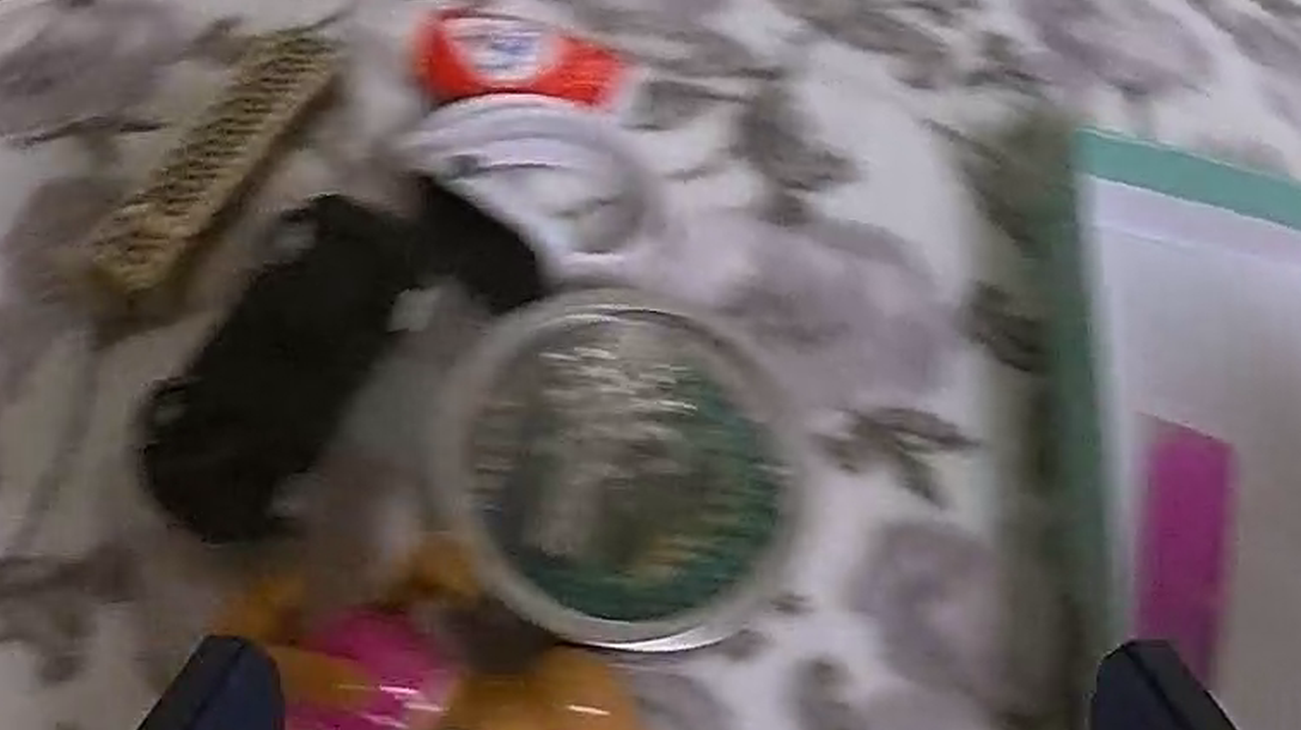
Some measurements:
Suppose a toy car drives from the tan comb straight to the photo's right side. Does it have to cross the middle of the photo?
yes

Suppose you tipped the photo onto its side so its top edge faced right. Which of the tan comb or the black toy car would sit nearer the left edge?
the black toy car

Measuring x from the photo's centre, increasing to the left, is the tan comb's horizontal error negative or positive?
positive

